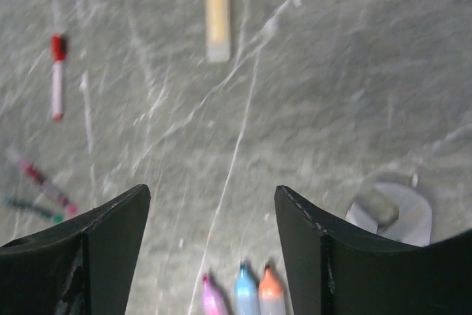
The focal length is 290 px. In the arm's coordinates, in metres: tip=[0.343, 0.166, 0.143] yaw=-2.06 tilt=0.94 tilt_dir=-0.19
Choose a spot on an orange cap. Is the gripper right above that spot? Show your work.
Orange cap: at (271, 291)
Going straight down, the gripper lands at: (270, 177)
Offset right in the picture ≈ 0.004 m
Offset up in the picture ≈ -0.105 m
Picture right, in the arm's axes = (cos(yaw), sin(yaw)) = (cos(-2.06), sin(-2.06)) = (-0.470, -0.883)
Picture up, in the arm's axes = (-sin(yaw), cos(yaw)) = (0.883, -0.470)
Move = offset right · picture right + offset up · picture up = 0.004 · (-0.470, -0.883) + (-0.105) · (0.883, -0.470) = (-0.095, 0.046) m
Goal = tip + move = (0.343, 0.166) + (-0.095, 0.046) = (0.248, 0.212) m
Distance to move = √((-0.095)² + 0.046²) = 0.106 m
Lined up (within 0.02 m)? 0.106 ≥ 0.02, so no
